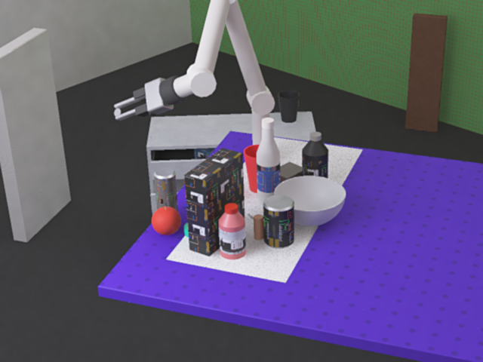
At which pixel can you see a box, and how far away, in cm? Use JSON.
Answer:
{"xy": [213, 197], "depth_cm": 204.8}

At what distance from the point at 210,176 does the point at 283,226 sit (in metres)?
0.217

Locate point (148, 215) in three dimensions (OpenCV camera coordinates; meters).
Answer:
(-0.418, 0.154, 3.992)

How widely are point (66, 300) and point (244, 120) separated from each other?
102.4cm

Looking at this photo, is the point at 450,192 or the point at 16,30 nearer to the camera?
the point at 450,192

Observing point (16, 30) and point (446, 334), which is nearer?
point (446, 334)

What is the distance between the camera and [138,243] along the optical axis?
85.13 inches

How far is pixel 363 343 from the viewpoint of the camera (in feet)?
5.986

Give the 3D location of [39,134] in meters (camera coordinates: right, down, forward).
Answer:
(-0.859, -0.198, 3.790)

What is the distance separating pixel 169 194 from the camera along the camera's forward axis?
2197 millimetres

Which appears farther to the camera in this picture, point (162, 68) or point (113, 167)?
point (162, 68)

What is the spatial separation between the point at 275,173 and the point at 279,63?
3.285 m

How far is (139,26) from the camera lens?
559.1 cm

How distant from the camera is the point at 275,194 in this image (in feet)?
7.291

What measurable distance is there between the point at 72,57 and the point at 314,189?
130.38 inches

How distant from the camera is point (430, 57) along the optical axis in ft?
14.659

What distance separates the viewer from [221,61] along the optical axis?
5.639 metres

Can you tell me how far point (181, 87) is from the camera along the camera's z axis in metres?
2.217

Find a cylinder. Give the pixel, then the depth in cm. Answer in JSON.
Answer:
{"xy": [258, 227], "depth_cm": 213.9}
